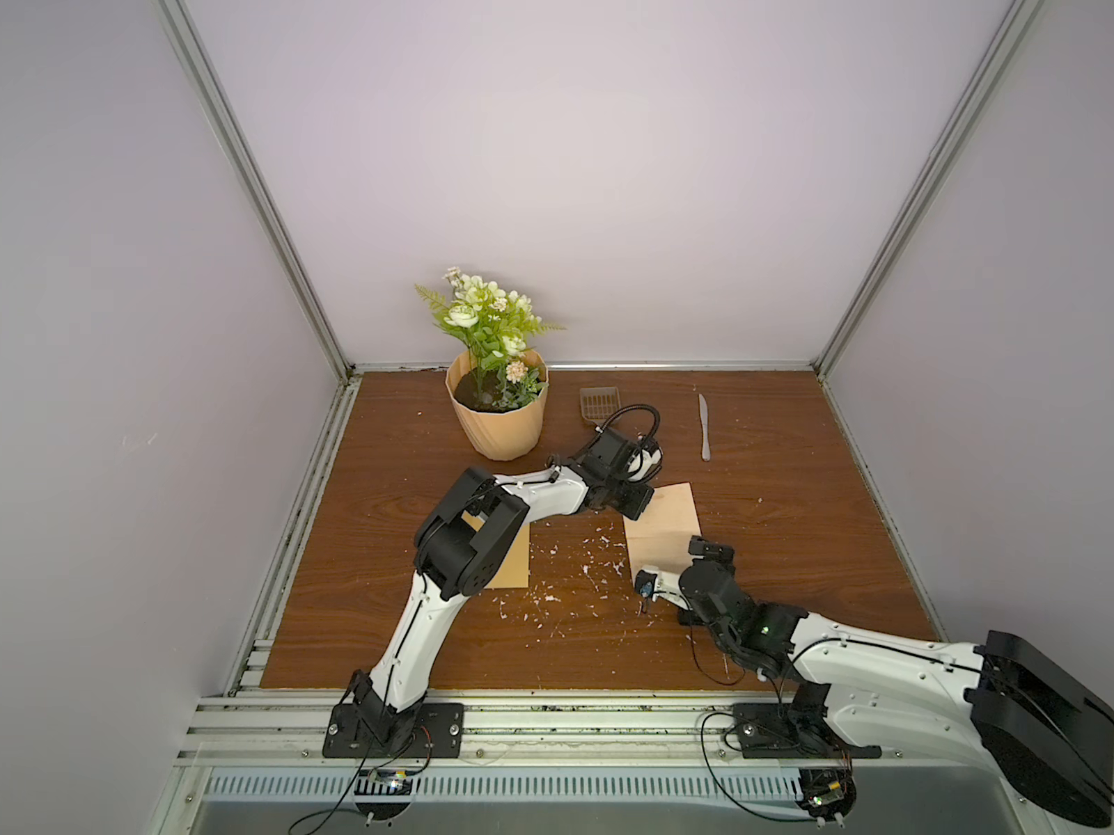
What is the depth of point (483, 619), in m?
0.860
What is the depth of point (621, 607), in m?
0.868
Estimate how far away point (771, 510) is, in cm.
99.1
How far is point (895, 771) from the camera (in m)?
0.725
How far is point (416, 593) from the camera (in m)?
0.605
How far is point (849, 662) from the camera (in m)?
0.535
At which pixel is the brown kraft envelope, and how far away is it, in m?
(515, 567), 0.910 m
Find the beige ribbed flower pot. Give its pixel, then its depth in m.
(496, 433), 0.970 m
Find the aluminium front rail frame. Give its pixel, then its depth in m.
(502, 730), 0.766 m
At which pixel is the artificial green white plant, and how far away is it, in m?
(496, 331), 0.881 m
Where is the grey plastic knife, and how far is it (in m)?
(705, 447), 1.081 m
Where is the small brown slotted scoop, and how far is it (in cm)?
(600, 404), 115.9 cm
